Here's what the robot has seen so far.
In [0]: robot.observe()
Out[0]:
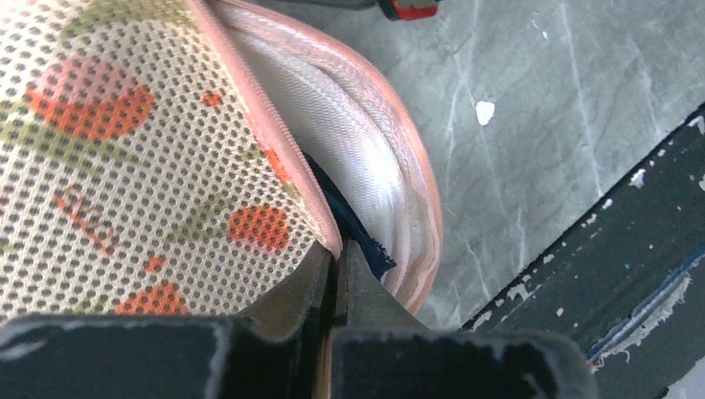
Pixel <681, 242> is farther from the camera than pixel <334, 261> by 0.092 m.
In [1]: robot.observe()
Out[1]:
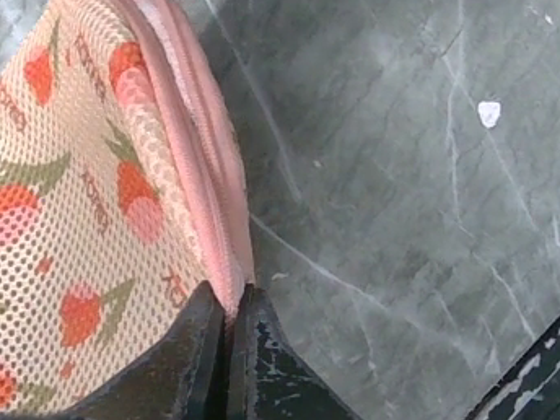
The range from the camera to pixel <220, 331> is 0.113 m.
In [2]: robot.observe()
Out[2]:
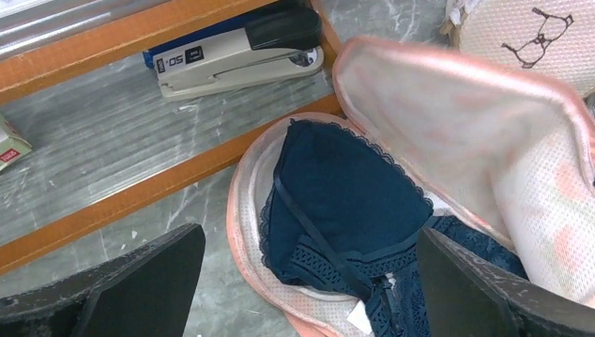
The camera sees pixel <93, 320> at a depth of 0.081 m.
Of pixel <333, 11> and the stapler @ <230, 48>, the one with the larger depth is pixel <333, 11>.
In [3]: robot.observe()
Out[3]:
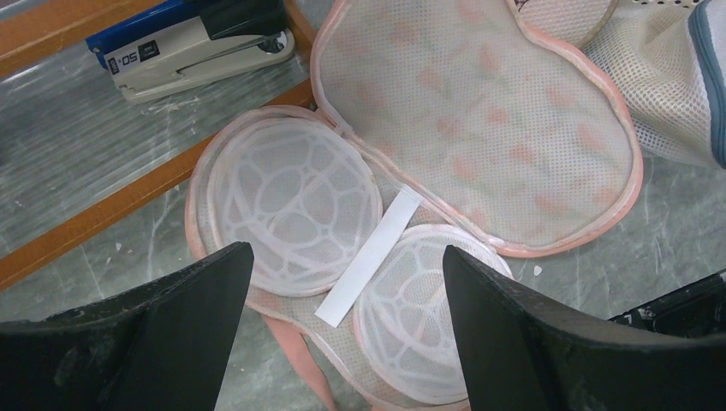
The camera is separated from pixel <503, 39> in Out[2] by 0.353 m.
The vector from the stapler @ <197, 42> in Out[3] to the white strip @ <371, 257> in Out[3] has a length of 0.222 m.
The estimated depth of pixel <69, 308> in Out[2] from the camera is 0.075 m.
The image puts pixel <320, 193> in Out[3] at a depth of 0.331 m.
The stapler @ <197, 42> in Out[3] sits 0.283 m from the camera.
